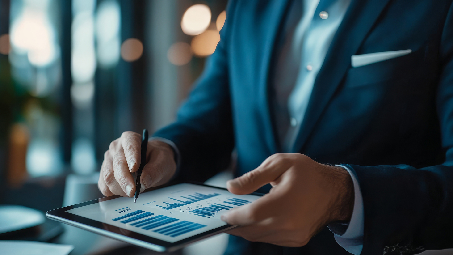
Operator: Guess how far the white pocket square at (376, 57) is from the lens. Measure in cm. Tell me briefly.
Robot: Roughly 51.6 centimetres from the viewpoint.
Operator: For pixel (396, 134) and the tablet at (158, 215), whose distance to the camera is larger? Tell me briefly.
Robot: The more distant is pixel (396, 134).
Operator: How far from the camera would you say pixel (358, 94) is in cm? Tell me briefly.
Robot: Close to 53.1 centimetres.
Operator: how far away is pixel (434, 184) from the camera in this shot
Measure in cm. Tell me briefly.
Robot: I'd estimate 40.7 centimetres.
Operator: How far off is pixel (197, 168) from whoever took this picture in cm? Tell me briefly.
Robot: About 64.6 centimetres from the camera.
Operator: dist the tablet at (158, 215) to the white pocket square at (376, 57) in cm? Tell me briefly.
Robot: Straight line: 37.5 centimetres.
